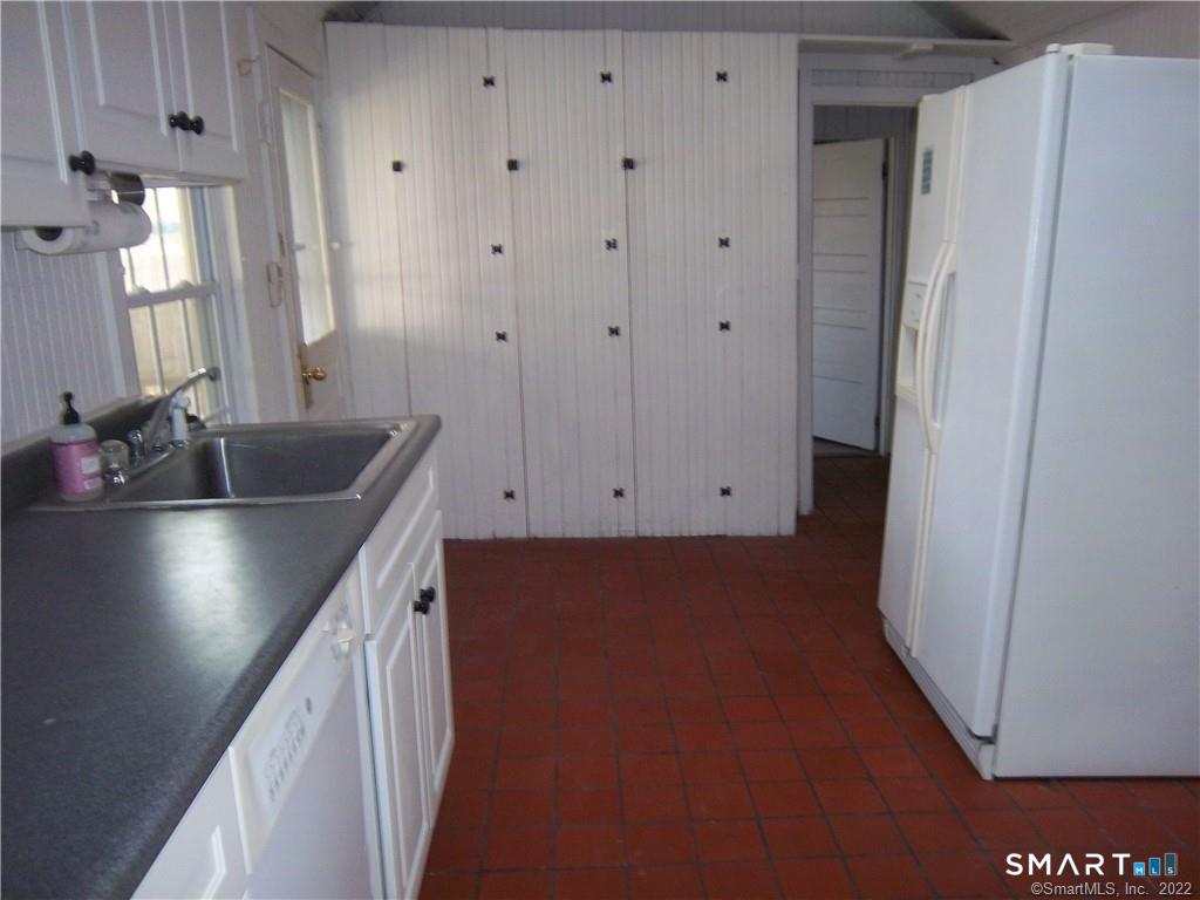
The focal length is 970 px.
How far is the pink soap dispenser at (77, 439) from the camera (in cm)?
174.4
